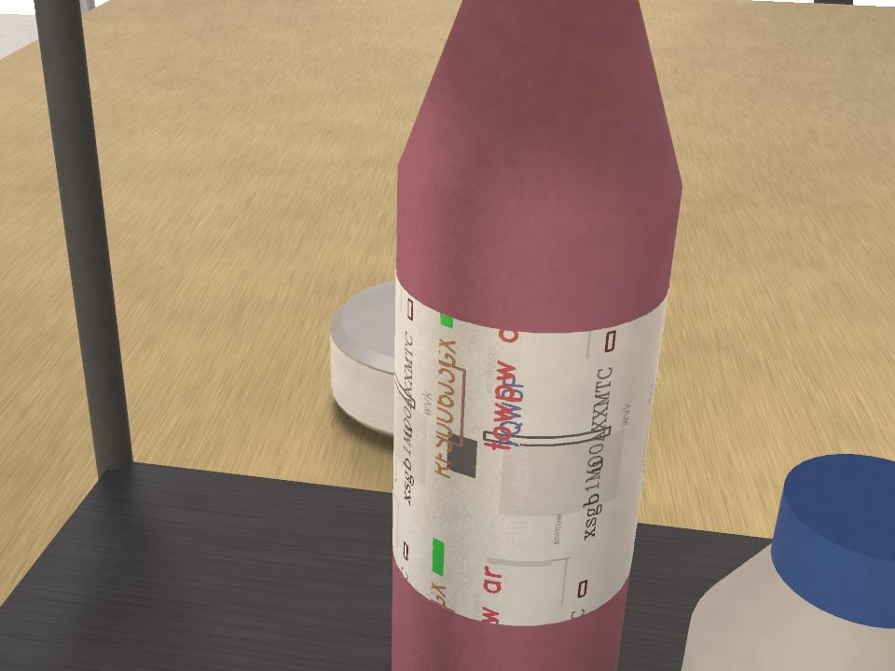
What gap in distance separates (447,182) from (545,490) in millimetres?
70

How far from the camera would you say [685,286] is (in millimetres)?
559

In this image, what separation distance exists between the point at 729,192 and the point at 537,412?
499 mm

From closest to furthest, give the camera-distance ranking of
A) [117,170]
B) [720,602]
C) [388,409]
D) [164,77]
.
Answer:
[720,602] < [388,409] < [117,170] < [164,77]

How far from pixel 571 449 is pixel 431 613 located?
59mm

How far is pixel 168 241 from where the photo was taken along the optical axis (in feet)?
1.93

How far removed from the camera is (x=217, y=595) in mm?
318

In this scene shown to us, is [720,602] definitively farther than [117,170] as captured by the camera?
No

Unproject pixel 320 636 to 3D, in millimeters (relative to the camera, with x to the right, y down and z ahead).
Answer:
(-35, 83, 304)

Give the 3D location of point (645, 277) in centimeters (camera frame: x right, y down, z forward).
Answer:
(4.0, -1.2, 22.2)

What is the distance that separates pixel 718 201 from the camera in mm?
673

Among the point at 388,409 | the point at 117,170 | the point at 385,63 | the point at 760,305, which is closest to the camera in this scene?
the point at 388,409

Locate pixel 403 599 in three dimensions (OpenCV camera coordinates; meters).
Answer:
(-0.011, 0.065, 0.270)

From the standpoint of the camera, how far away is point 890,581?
17.0 centimetres

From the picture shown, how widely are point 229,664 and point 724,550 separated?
154 mm

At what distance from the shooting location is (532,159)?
8.12 inches

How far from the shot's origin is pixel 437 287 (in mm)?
223

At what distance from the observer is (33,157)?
0.70 m

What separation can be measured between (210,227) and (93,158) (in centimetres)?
28.4

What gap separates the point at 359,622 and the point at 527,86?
0.17m

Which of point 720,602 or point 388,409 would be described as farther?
point 388,409

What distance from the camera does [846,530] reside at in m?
0.17
